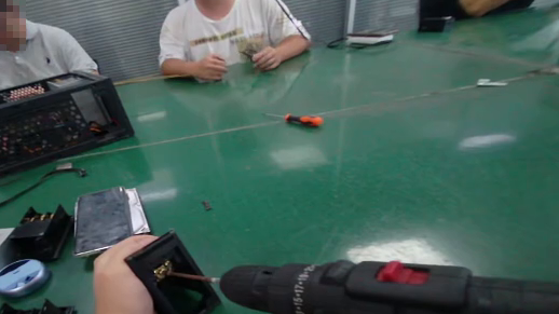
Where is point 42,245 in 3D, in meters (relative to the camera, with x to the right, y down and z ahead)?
(-0.303, 0.146, 0.359)

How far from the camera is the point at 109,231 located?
382mm

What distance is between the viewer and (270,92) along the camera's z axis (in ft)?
5.529

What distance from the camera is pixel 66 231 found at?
40.2cm

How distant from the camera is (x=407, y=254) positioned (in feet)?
1.241

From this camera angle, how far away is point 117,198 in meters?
0.459

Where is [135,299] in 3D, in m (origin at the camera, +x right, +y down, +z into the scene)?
(-0.110, 0.147, 0.226)

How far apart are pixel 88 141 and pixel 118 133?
0.077 m

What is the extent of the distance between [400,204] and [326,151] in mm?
2864

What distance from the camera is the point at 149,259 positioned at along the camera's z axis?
25.8 centimetres

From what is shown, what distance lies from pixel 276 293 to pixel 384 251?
0.235 meters

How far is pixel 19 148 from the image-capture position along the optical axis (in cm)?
62.8

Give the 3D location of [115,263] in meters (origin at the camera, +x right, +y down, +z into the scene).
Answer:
(-0.129, 0.111, 0.233)

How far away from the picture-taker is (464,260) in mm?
375

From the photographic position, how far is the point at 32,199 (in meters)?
0.526
